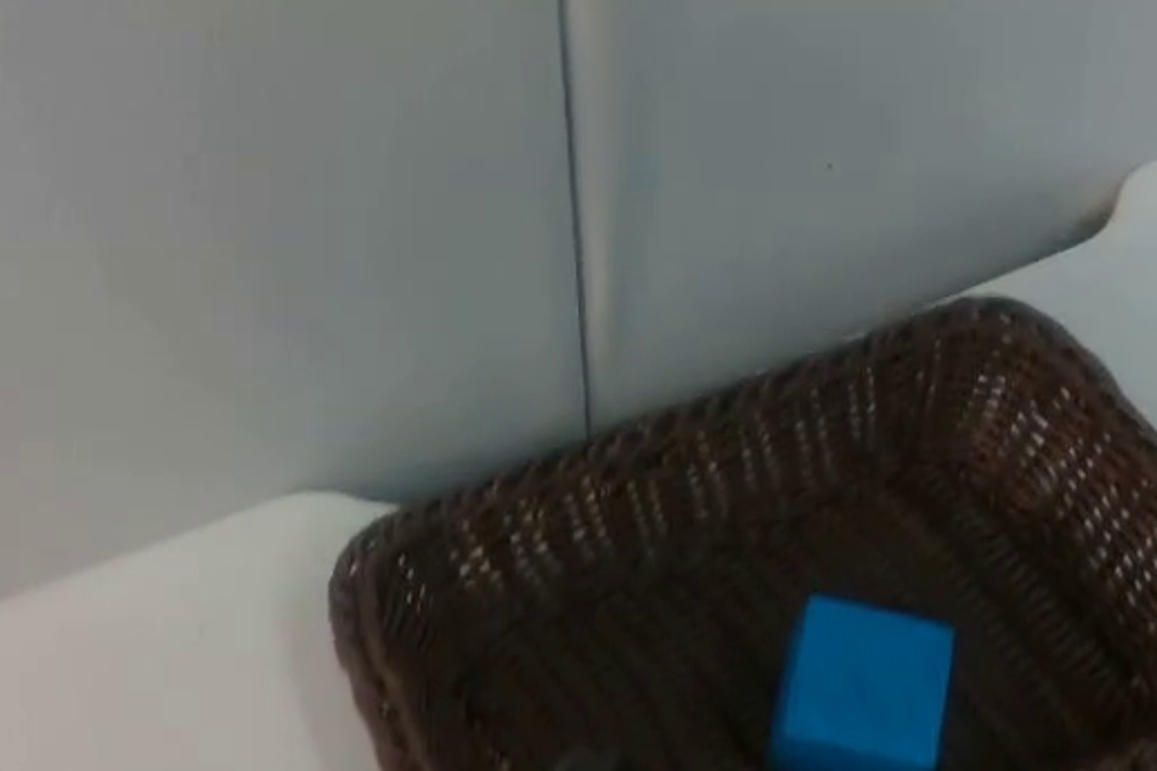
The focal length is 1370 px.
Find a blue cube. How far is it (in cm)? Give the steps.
Location: (869, 669)
Edges: (784, 682), (944, 714)
Apparent size = √((944 − 784)² + (714 − 682)²) = 163 px
Physical size ≈ 5.2 cm
Depth = focal length × physical size ÷ apparent size = 1370 × 5.2 ÷ 163 = 43.7 cm
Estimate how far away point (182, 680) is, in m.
0.511
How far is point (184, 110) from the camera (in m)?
0.393
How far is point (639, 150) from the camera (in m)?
0.494
